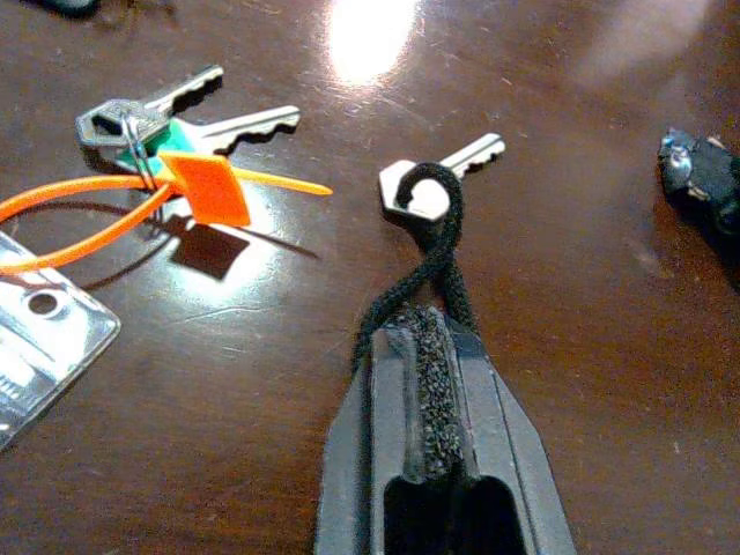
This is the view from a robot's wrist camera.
From the silver key at x=430, y=201 to the spot at x=323, y=211 it is 33 mm.
Between the silver key at x=430, y=201 and the spot at x=128, y=217, the greater distance from the camera belongs to the silver key at x=430, y=201.
From the lens, the spot at x=272, y=283 is about 120 mm away.
From the camera, the spot at x=694, y=244 is more distant than the spot at x=735, y=417 by 39 mm.
Of the spot at x=468, y=338 and the spot at x=323, y=211, the shallower in depth is the spot at x=468, y=338.
